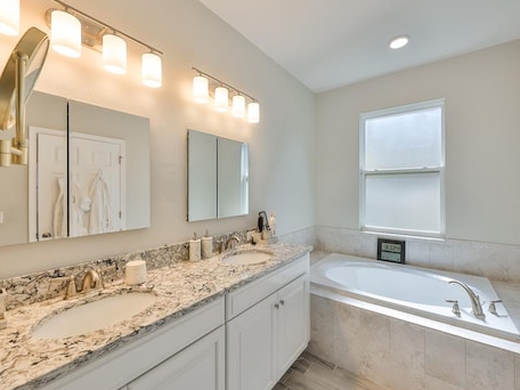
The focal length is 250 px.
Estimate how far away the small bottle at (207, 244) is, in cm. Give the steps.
Edge pixels: (207, 230), (207, 258)
Actual span ≈ 18.2 cm
Span in pixels = 258 − 230 = 28 px
Distance = focal length × actual span ÷ span in pixels = 250 × 18.2 ÷ 28 = 162.5 cm
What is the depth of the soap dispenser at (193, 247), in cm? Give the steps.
Edge pixels: (194, 232), (194, 261)
Actual span ≈ 18.7 cm
Span in pixels = 261 − 232 = 29 px
Distance = focal length × actual span ÷ span in pixels = 250 × 18.7 ÷ 29 = 161.2 cm
